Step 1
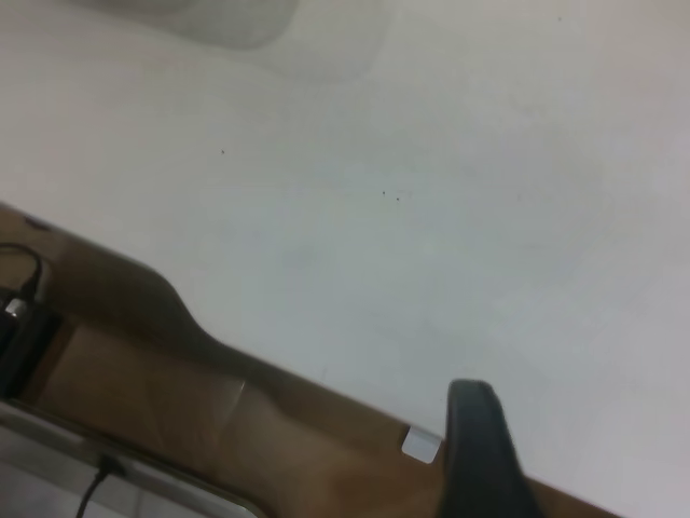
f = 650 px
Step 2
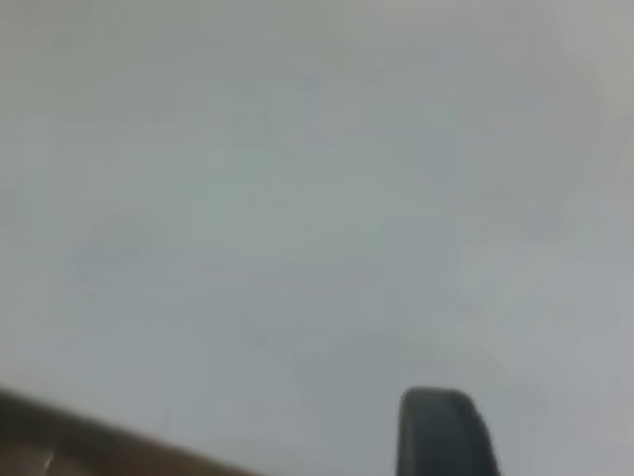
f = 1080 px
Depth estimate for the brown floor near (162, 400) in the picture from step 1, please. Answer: Somewhere near 1.284 m.
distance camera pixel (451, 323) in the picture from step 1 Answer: It's 0.405 m away.
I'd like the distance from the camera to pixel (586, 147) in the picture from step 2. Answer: The depth is 0.443 m.
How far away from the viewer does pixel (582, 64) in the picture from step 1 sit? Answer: Its depth is about 0.451 m.
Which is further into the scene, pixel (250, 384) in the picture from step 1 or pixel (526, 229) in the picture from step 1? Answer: Pixel (250, 384) in the picture from step 1 sits farther back.
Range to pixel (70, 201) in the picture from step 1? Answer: It's about 0.412 m away.
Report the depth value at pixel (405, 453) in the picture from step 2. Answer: 0.116 m or so.
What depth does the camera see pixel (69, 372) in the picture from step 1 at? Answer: About 1.286 m from the camera.
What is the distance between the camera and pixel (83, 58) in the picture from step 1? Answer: Somewhere near 0.434 m.
